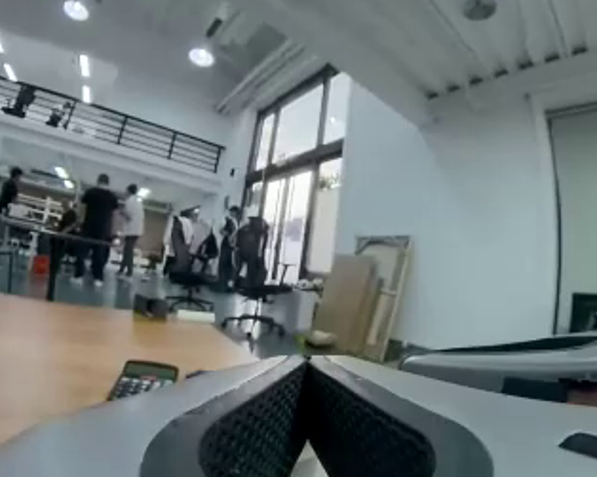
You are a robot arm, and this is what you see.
<question>How far back from the lens is the calculator seen at 141,381?</question>
<answer>~0.55 m</answer>
<question>Estimate the camera's range to the spot at pixel 350,198.</question>
<answer>~3.53 m</answer>
<question>How far away from the viewer does the spot at pixel 362,10 sit?</question>
<answer>~1.74 m</answer>
